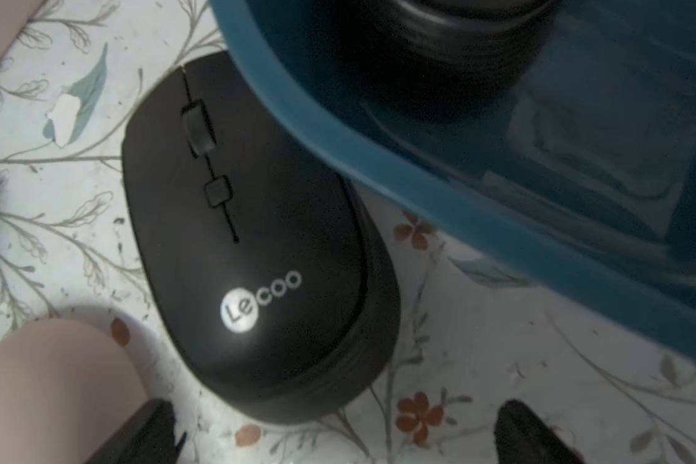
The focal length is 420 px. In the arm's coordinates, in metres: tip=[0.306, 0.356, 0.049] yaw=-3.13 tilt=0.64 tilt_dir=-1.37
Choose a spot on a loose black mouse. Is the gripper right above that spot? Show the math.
Loose black mouse: at (260, 243)
Going straight down, the gripper lands at: (343, 413)
Error right in the image ≈ -0.018 m
Error up in the image ≈ 0.039 m
Image right, in the arm's axes = (cos(yaw), sin(yaw)) = (cos(-3.13), sin(-3.13)) = (-1.000, -0.012)
Image up, in the arm's axes = (-sin(yaw), cos(yaw)) = (0.012, -1.000)
Move = error right × image right + error up × image up = -0.018 × (-1.000, -0.012) + 0.039 × (0.012, -1.000) = (0.018, -0.039) m
Goal = tip + move = (0.306, 0.356) + (0.018, -0.039) = (0.324, 0.317) m
Distance to move = √(0.018² + (-0.039)²) = 0.043 m
Lined up (within 0.02 m)? 0.043 ≥ 0.02, so no
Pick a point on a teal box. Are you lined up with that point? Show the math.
Teal box: at (582, 225)
Going straight down, the gripper lands at: (343, 413)
Error right in the image ≈ 0.067 m
Error up in the image ≈ 0.046 m
Image right, in the arm's axes = (cos(yaw), sin(yaw)) = (cos(-3.13), sin(-3.13)) = (-1.000, -0.012)
Image up, in the arm's axes = (-sin(yaw), cos(yaw)) = (0.012, -1.000)
Move = error right × image right + error up × image up = 0.067 × (-1.000, -0.012) + 0.046 × (0.012, -1.000) = (-0.066, -0.047) m
Goal = tip + move = (0.306, 0.356) + (-0.066, -0.047) = (0.240, 0.309) m
Distance to move = √((-0.066)² + (-0.047)²) = 0.081 m
Lined up (within 0.02 m)? 0.081 ≥ 0.02, so no
